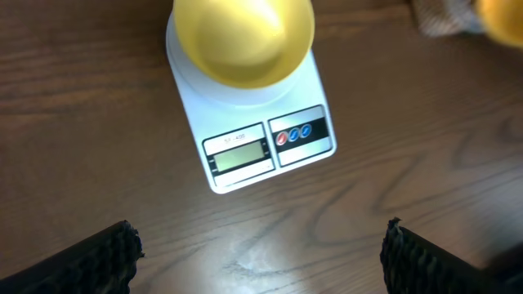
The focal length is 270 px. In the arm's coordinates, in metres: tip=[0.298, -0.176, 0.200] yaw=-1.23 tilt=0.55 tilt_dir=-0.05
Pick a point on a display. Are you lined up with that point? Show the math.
Display: at (243, 154)
Going straight down, the gripper lands at: (220, 187)
Gap right in the image ≈ 0.024 m
Gap up in the image ≈ 0.035 m
Image right, in the arm's axes = (cos(yaw), sin(yaw)) = (cos(-1.23), sin(-1.23)) = (0.334, -0.942)
Image up, in the arm's axes = (-sin(yaw), cos(yaw)) = (0.942, 0.334)
Move = gap right * image right + gap up * image up = 0.024 * (0.334, -0.942) + 0.035 * (0.942, 0.334) = (0.041, -0.011) m
New position = tip + move = (0.298, -0.176) + (0.041, -0.011) = (0.339, -0.187) m
Distance to move = sqrt(0.041^2 + (-0.011)^2) = 0.042 m
Lined up (within 0.02 m)? 0.042 >= 0.02, so no
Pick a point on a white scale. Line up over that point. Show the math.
White scale: at (262, 129)
Going straight down, the gripper lands at: (220, 187)
Gap right in the image ≈ 0.044 m
Gap up in the image ≈ 0.063 m
Image right, in the arm's axes = (cos(yaw), sin(yaw)) = (cos(-1.23), sin(-1.23)) = (0.334, -0.942)
Image up, in the arm's axes = (-sin(yaw), cos(yaw)) = (0.942, 0.334)
Move = gap right * image right + gap up * image up = 0.044 * (0.334, -0.942) + 0.063 * (0.942, 0.334) = (0.074, -0.020) m
New position = tip + move = (0.298, -0.176) + (0.074, -0.020) = (0.372, -0.196) m
Distance to move = sqrt(0.074^2 + (-0.020)^2) = 0.077 m
Lined up to begin with (within 0.02 m)? 0.077 >= 0.02, so no
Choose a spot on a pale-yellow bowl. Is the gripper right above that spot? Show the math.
Pale-yellow bowl: at (246, 37)
Going straight down, the gripper lands at: (220, 187)
Gap right in the image ≈ 0.020 m
Gap up in the image ≈ 0.153 m
Image right, in the arm's axes = (cos(yaw), sin(yaw)) = (cos(-1.23), sin(-1.23)) = (0.334, -0.942)
Image up, in the arm's axes = (-sin(yaw), cos(yaw)) = (0.942, 0.334)
Move = gap right * image right + gap up * image up = 0.020 * (0.334, -0.942) + 0.153 * (0.942, 0.334) = (0.151, 0.032) m
New position = tip + move = (0.298, -0.176) + (0.151, 0.032) = (0.449, -0.144) m
Distance to move = sqrt(0.151^2 + 0.032^2) = 0.154 m
Lined up (within 0.02 m)? 0.154 >= 0.02, so no
